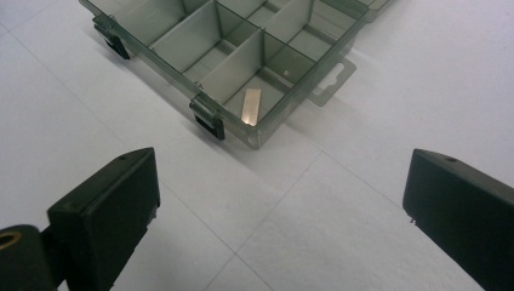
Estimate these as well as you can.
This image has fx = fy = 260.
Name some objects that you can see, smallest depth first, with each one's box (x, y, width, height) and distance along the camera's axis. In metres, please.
clear plastic compartment box: [80, 0, 309, 149]; 0.196 m
small copper metal strip: [241, 89, 20, 37]; 0.201 m

